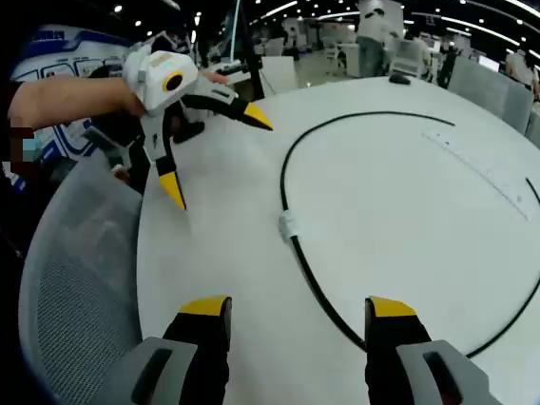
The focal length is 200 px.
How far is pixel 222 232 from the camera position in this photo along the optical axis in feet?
0.89

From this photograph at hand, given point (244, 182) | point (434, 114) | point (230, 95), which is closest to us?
point (230, 95)

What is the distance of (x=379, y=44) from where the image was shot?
85.45 inches

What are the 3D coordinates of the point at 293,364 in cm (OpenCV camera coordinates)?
(1.7, 14.5, 13.6)

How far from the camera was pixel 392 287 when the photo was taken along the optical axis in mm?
165

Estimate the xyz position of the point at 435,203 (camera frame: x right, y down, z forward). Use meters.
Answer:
(0.241, 0.002, 0.221)

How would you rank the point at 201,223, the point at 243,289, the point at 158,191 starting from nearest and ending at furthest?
the point at 243,289, the point at 201,223, the point at 158,191

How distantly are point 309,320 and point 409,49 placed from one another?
122.58 inches

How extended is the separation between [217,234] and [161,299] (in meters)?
0.12

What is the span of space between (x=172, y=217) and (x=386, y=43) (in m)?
3.55

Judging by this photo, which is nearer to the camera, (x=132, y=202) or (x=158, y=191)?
(x=132, y=202)

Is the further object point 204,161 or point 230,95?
point 204,161

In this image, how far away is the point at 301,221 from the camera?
258 mm

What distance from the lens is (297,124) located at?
1.622ft

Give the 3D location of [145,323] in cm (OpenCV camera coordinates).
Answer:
(-16.0, 15.0, 18.4)

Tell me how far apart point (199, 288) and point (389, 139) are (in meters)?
0.45

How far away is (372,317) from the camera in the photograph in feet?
0.24

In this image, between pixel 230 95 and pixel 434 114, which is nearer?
pixel 230 95

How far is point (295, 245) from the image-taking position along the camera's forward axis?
0.739 ft

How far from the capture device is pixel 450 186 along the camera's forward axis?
9.26 inches

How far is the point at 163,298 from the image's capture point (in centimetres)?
20.9

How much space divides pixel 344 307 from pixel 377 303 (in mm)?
100

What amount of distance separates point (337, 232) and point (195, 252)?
18.7cm
